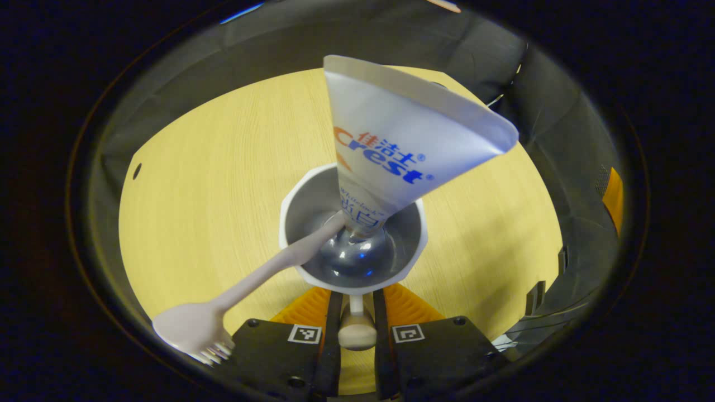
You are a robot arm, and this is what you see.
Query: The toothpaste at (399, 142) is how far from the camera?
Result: Approximately 4.2 cm
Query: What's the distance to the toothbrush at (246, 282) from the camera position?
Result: Approximately 6.6 cm
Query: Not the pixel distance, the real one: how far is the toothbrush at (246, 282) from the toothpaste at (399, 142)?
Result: Approximately 8.9 cm
